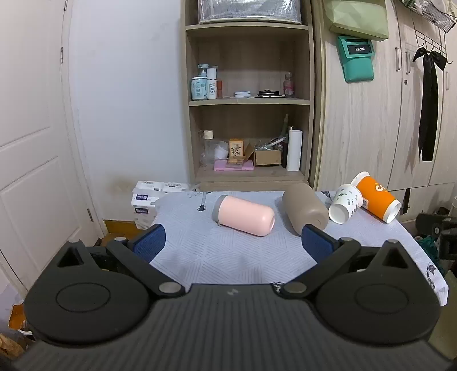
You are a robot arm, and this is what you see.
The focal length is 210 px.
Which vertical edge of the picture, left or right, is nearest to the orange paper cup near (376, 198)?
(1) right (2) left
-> 1
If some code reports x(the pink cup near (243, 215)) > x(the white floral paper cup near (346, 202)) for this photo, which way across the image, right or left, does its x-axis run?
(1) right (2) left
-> 2
